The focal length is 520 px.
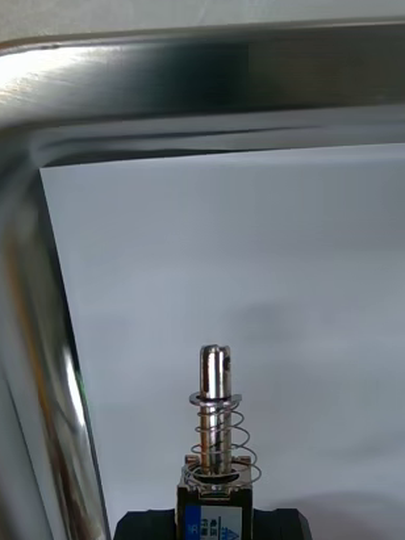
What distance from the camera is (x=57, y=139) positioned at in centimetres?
8.4

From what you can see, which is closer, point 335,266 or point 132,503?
point 335,266

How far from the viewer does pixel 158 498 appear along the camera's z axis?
0.473 feet

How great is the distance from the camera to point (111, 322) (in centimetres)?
12.2

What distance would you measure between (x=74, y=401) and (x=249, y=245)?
58mm

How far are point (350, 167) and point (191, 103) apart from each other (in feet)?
0.15

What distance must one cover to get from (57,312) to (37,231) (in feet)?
0.07

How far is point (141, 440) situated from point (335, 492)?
59 mm

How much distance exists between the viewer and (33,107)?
7.8 centimetres

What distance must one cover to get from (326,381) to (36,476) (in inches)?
2.99

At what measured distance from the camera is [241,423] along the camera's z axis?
136 mm

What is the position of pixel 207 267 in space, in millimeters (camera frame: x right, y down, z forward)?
(1, -1, 119)

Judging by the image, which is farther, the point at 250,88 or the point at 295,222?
the point at 295,222

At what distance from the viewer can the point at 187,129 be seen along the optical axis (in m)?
0.08

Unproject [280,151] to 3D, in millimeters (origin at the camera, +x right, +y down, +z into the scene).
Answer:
(17, -25, 110)

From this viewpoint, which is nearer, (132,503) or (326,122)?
(326,122)

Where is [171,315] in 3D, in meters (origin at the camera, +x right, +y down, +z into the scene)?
(-0.007, 0.011, 0.123)

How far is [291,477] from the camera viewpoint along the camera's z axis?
0.471 feet

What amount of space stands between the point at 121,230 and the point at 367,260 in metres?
0.06

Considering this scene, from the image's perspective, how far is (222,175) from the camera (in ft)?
0.36

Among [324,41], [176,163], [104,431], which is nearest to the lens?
[324,41]

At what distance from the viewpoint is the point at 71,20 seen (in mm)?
100

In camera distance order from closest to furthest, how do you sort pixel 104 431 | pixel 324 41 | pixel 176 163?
pixel 324 41, pixel 176 163, pixel 104 431
